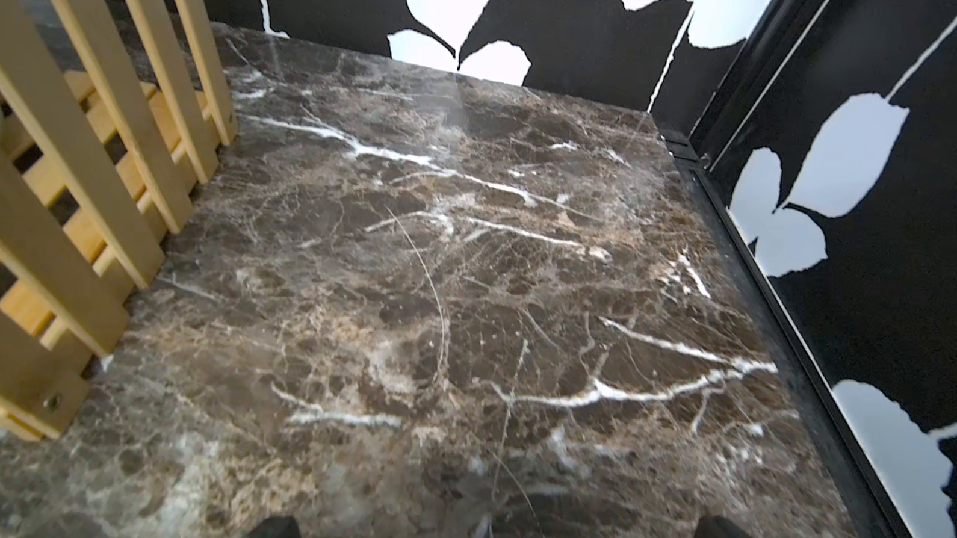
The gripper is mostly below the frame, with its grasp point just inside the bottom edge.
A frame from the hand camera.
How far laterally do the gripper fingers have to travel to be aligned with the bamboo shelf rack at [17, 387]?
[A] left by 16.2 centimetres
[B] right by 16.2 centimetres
A
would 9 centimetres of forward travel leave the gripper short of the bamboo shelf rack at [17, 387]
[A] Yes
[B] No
B
